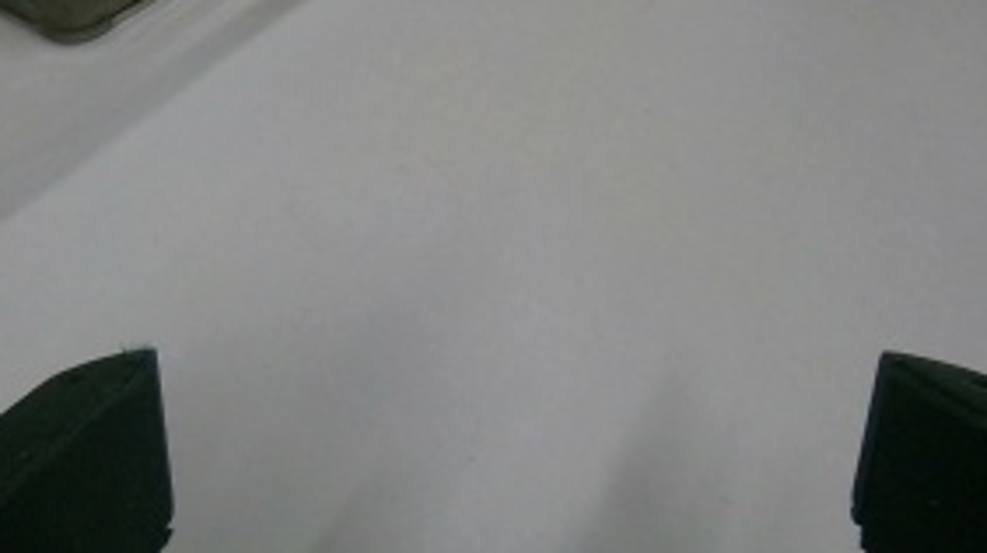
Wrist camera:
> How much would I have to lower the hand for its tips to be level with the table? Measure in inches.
I'd estimate 1.3 inches.
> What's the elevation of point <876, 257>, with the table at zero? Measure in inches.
Its height is 0.0 inches.
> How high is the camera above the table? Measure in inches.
It's 5.1 inches up.
